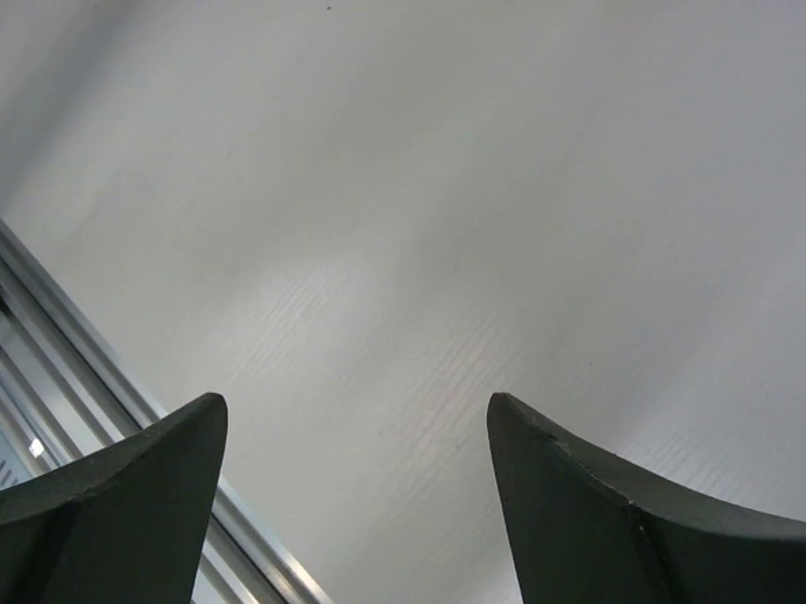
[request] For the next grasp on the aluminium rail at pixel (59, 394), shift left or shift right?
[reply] Should be left.
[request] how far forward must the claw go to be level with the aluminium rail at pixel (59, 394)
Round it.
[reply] 16cm in the pointing direction.
